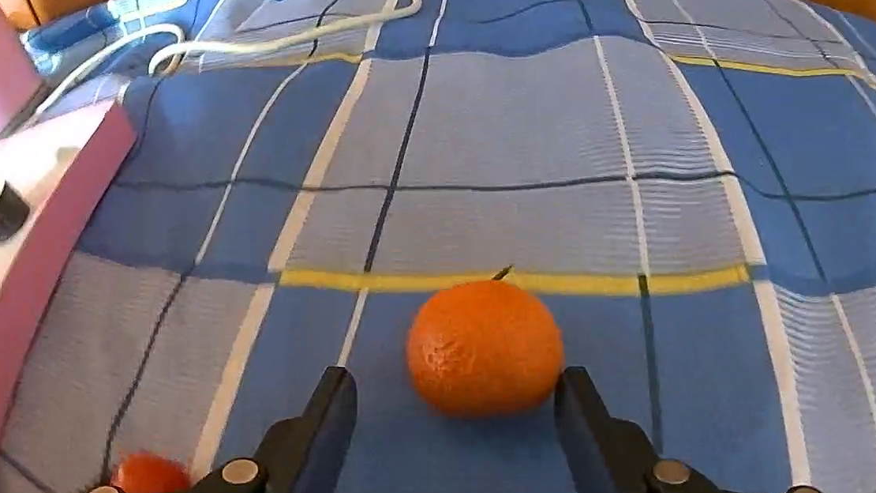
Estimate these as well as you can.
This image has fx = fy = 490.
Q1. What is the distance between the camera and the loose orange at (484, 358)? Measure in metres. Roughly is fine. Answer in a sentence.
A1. From the viewpoint of this photo, the loose orange at (484, 358) is 0.10 m away.

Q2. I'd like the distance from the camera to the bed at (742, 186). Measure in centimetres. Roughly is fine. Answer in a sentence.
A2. In camera coordinates, the bed at (742, 186) has a depth of 16 cm.

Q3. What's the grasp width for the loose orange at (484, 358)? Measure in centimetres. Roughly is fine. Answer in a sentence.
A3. The span of the loose orange at (484, 358) from edge to edge is 4 cm.

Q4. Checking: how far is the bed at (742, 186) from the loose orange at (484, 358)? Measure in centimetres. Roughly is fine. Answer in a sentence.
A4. Between the bed at (742, 186) and the loose orange at (484, 358), the distance is 13 cm.

